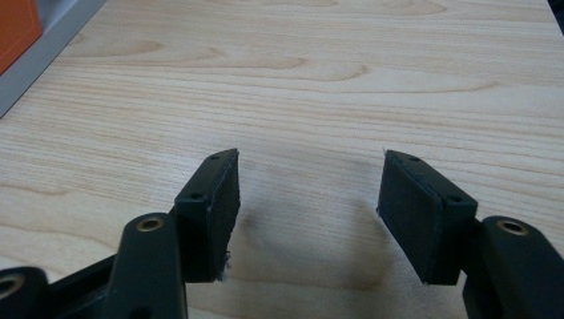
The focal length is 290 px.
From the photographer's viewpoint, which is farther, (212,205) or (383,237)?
(383,237)

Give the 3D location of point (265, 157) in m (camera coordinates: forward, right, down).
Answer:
(0.127, -0.007, -0.001)

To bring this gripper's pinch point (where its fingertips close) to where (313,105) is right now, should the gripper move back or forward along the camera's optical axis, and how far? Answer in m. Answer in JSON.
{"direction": "forward", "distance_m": 0.029}

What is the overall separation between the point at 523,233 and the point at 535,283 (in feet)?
0.053

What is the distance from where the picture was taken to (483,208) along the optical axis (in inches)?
4.44

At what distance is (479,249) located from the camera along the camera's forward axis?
0.204ft

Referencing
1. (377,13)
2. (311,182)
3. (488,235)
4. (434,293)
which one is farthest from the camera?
(377,13)

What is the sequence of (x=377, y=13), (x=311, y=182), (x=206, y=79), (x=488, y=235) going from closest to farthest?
(x=488, y=235)
(x=311, y=182)
(x=206, y=79)
(x=377, y=13)

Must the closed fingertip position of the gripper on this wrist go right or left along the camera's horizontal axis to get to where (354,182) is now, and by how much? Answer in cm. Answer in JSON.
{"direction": "right", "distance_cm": 2.1}

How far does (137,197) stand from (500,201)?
146 mm

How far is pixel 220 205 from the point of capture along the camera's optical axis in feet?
0.248

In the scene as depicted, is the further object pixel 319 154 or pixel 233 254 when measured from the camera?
pixel 319 154

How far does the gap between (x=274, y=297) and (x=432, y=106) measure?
113mm

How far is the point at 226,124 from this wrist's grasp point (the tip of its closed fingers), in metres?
0.048

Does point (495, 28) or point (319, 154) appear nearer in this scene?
point (319, 154)

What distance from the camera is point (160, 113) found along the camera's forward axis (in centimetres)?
14.1

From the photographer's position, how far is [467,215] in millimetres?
65

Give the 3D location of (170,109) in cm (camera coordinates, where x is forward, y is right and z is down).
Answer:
(14.2, -5.4, -2.4)

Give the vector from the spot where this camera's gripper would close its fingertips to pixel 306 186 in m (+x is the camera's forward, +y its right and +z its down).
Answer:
(0.007, 0.001, 0.005)

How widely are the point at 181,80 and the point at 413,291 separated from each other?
5.56 inches

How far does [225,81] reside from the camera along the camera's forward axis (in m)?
0.151

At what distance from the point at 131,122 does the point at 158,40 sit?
0.201 ft

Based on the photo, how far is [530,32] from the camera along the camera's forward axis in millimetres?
166

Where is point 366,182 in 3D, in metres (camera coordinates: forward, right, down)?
(0.120, 0.035, 0.010)

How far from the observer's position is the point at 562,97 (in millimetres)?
141

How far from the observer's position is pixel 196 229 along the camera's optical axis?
6.8cm

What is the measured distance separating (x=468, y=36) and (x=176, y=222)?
7.33 inches
